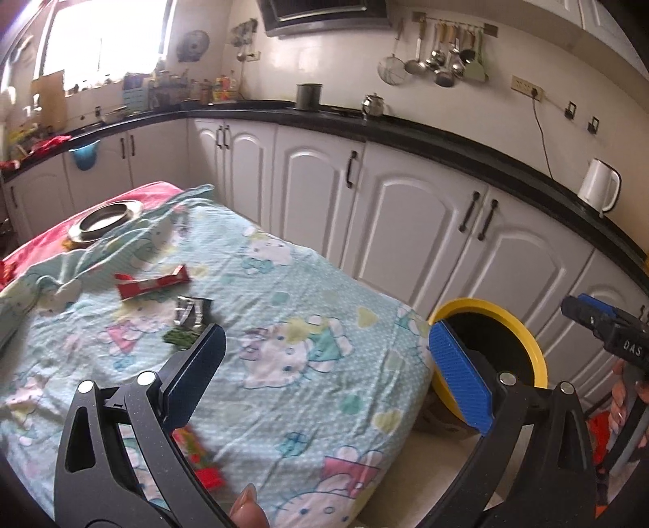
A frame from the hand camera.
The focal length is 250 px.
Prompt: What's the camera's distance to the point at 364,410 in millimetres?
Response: approx. 207mm

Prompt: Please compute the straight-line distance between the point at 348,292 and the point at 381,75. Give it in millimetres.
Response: approx. 1231mm

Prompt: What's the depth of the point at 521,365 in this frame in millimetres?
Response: approx. 352mm

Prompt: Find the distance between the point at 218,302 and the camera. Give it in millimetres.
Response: approx. 293mm

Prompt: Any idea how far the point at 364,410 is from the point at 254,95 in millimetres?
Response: approx. 2036mm

